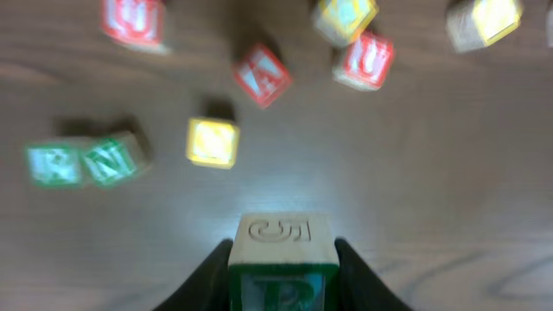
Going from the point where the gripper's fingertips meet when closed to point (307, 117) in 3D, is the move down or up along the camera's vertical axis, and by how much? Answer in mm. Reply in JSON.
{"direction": "up", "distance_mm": 65}

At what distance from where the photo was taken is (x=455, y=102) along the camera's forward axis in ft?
0.779

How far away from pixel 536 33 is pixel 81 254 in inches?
16.76

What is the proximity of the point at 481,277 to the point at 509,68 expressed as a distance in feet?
0.666

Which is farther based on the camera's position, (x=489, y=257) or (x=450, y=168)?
(x=489, y=257)

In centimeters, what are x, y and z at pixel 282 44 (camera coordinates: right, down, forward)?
(0.3, -8.5, 21.5)

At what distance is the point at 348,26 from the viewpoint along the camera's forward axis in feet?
0.623

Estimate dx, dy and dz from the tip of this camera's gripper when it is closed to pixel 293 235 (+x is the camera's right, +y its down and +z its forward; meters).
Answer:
(0.005, -0.010, -0.011)

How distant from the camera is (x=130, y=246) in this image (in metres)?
0.242

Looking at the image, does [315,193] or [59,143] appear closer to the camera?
[59,143]

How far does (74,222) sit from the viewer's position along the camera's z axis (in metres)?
0.233

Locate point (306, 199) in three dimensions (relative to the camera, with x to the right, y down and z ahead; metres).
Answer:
(0.024, 0.038, 0.246)

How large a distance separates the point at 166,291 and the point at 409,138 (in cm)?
25.7

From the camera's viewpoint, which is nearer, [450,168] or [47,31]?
[47,31]

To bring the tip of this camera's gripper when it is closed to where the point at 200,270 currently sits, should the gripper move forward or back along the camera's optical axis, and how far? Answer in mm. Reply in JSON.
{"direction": "back", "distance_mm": 23}

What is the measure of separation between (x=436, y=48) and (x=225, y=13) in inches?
6.69

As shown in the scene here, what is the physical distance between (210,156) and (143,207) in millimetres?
85

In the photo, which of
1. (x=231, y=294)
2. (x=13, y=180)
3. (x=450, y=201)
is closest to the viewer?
(x=231, y=294)

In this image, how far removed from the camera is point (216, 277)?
0.234ft

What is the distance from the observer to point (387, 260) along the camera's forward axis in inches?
10.51

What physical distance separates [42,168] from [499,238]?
39.5cm

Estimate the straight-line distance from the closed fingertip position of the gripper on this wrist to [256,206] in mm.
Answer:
150

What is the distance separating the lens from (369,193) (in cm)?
24.9

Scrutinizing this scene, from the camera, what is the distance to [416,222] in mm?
260

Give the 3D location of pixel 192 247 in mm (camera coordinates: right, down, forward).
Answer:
(-76, 81, 247)

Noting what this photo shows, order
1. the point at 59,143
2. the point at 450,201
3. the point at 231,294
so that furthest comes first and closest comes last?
the point at 450,201
the point at 59,143
the point at 231,294

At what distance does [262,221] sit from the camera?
0.302 feet
